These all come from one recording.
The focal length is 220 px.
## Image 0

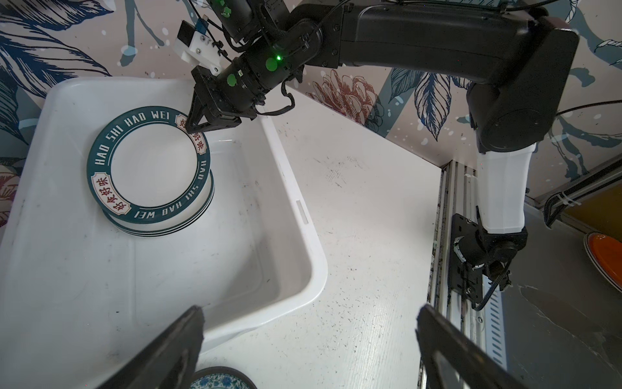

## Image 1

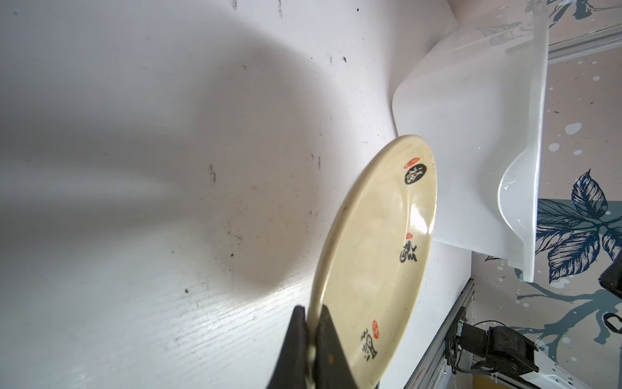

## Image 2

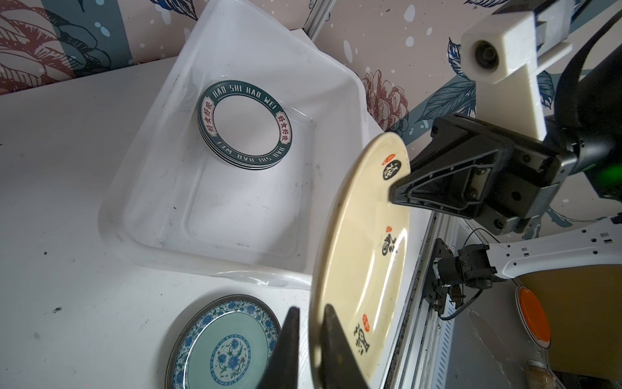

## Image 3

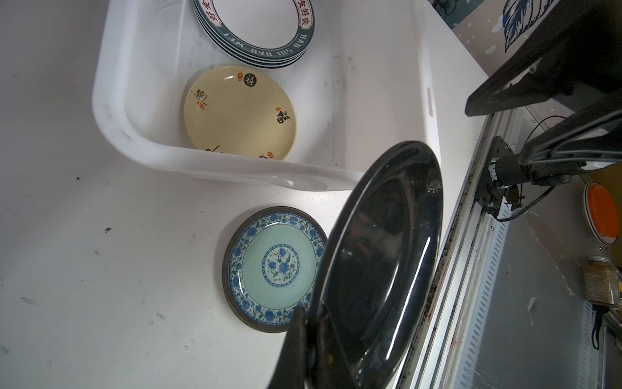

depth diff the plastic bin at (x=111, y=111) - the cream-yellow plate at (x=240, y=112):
-0.177 m.
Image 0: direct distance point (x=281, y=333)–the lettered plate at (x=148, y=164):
0.333 m.
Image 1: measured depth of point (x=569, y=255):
0.667 m.
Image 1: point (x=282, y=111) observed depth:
0.170 m.
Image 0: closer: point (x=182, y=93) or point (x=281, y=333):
Point (x=281, y=333).
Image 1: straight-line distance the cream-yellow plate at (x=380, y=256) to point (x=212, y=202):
0.118 m.
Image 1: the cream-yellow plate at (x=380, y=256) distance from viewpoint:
0.155 m.
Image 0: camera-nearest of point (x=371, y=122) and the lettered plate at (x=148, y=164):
The lettered plate at (x=148, y=164).
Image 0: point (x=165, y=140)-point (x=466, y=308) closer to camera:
Point (x=165, y=140).
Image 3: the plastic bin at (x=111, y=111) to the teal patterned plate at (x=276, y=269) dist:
0.238 m.
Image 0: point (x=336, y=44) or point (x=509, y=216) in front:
Point (x=336, y=44).
